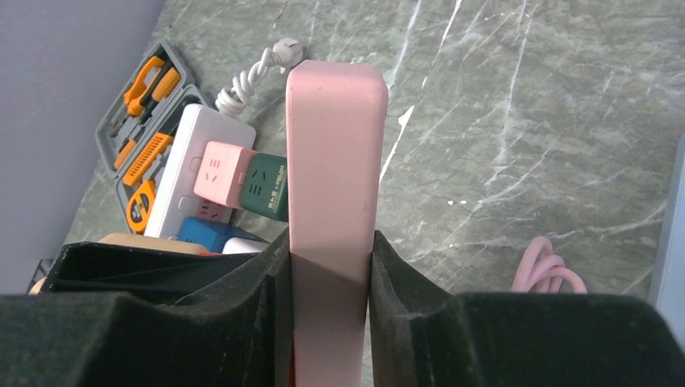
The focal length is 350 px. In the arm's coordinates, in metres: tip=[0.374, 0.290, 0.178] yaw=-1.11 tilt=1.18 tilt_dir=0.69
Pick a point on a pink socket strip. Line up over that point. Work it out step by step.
Pink socket strip: pixel (336, 94)
Going straight down, the gripper lands at: (439, 257)
Offset right in the image ≈ 0.034 m (as if seen from straight overhead; perspective puts the point's pixel left of the landing spot)
Offset up in the image ≈ 0.029 m
Image right, in the arm's axes = (cos(yaw), sin(yaw)) = (cos(-1.11), sin(-1.11)) = (0.445, -0.896)
Image up, in the arm's axes = (-sin(yaw), cos(yaw)) = (0.896, 0.445)
Move = offset right · image right + offset up · image up = 0.034 · (0.445, -0.896) + 0.029 · (0.896, 0.445) = (0.041, -0.018) m
New position = tip + move = (0.374, 0.290) + (0.041, -0.018) = (0.415, 0.272) m
Length of the move = √(0.041² + (-0.018)²) = 0.045 m
Lined up already (within 0.02 m)? 0.045 ≥ 0.02, so no
